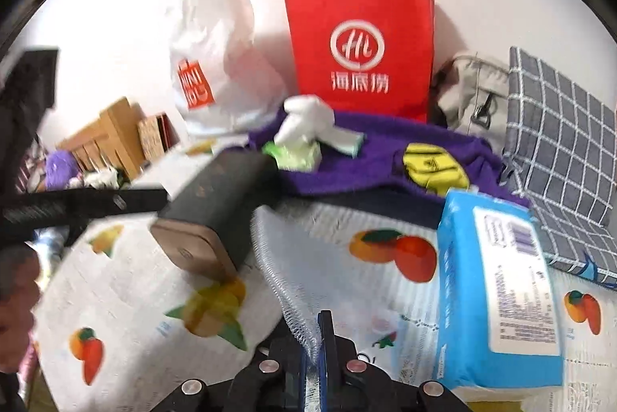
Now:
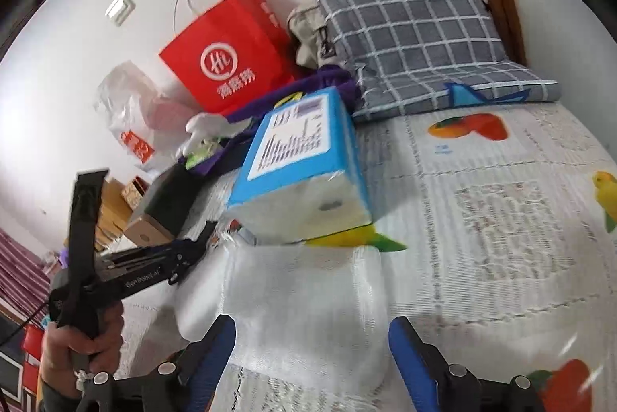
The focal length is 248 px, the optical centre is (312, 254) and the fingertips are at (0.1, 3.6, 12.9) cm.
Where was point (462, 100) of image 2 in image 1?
[585, 274]
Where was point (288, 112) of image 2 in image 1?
[499, 225]
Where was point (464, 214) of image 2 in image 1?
[568, 408]
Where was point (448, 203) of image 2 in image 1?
[563, 395]
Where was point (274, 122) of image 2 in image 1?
[486, 230]
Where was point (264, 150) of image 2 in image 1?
[497, 296]
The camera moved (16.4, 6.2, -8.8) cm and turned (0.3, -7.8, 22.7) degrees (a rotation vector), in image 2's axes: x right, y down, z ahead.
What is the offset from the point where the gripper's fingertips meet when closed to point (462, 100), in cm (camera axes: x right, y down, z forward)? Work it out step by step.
In image 1: (585, 274)
Lens distortion: too large to triangulate
Depth ≈ 19.4 cm
Right of the camera ≈ 16.3 cm
Down from the camera ≈ -16.6 cm
From the fingertips = (right, down, depth) - fingertips = (16.3, -16.6, 19.4) - (0.1, 3.6, 12.9) = (16.2, -20.2, 6.5) cm
If I closed now, would that point be between the fingertips? no
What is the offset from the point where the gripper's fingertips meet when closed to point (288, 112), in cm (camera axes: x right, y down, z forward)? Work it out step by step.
In image 1: (499, 225)
Lens distortion: too large to triangulate
Depth ≈ 21.7 cm
Right of the camera ≈ -2.4 cm
Down from the camera ≈ -14.1 cm
From the fingertips = (right, down, depth) - fingertips = (-2.4, -14.1, 21.7) - (0.1, 3.6, 12.9) = (-2.5, -17.7, 8.8) cm
If I closed now, would that point be between the fingertips? no
